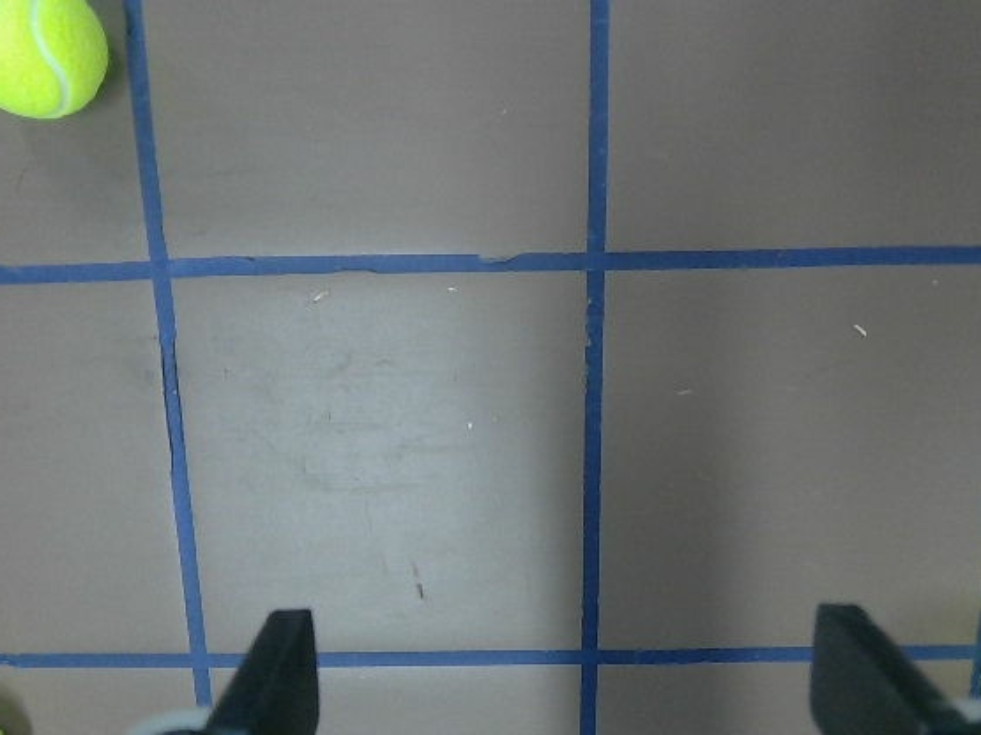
(1) displacement to the yellow-green ball @ <32, 57>, fingertip origin, gripper axes
Solution: 234 millimeters to the left, 157 millimeters up, 251 millimeters forward
